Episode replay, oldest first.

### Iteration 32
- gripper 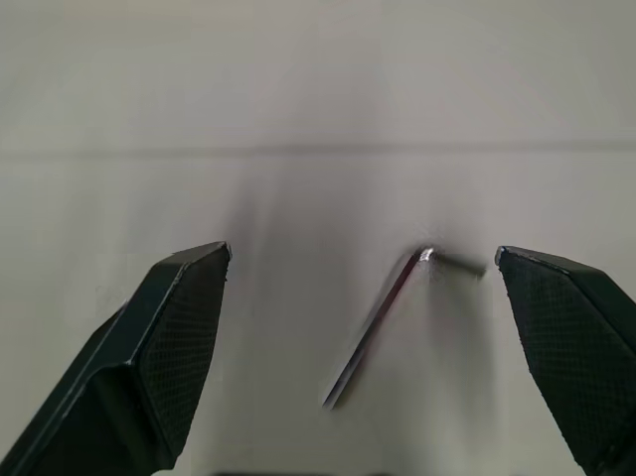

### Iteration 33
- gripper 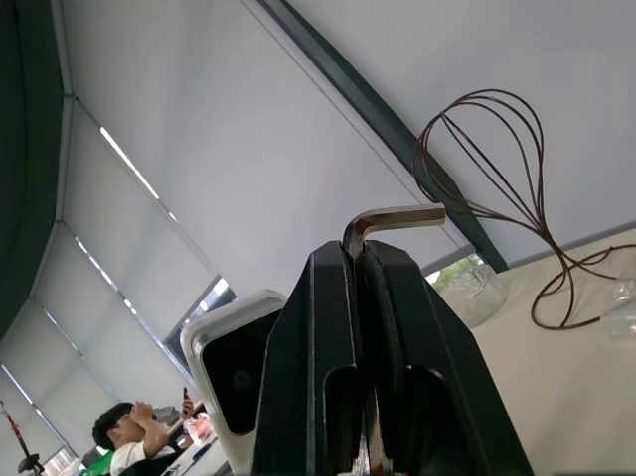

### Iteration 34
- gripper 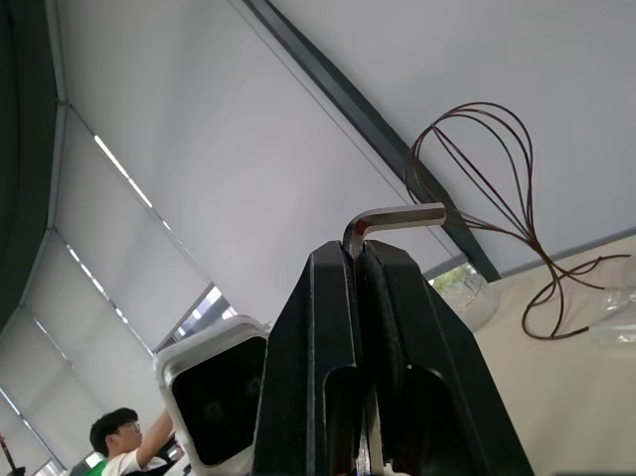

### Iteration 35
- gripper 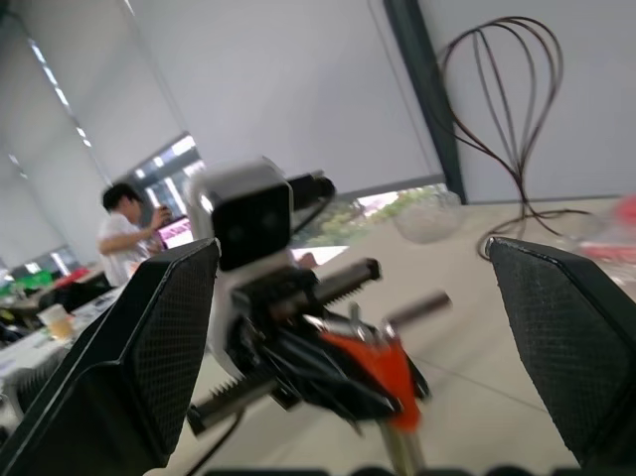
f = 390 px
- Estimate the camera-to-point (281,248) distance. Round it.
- Around 20 centimeters
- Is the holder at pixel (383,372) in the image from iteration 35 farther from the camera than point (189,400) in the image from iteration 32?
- Yes
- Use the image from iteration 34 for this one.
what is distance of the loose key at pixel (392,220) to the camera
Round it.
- Around 10 centimeters
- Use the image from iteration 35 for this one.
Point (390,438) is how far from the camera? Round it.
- Around 13 centimeters
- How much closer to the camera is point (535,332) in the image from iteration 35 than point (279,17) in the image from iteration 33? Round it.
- 93 centimeters
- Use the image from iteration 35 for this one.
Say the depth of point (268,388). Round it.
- Around 18 centimeters
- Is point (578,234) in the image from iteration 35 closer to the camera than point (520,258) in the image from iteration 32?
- No
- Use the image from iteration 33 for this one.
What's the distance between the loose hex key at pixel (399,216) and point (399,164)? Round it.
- Around 95 centimeters
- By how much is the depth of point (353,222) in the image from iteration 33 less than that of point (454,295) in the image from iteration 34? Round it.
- 56 centimeters
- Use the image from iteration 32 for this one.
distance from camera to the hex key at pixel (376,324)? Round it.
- Around 14 centimeters
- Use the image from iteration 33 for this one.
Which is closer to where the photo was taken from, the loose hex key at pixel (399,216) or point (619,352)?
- The loose hex key at pixel (399,216)
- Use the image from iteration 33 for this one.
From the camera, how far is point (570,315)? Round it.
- Around 46 centimeters
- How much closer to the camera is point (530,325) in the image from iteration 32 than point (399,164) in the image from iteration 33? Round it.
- 93 centimeters
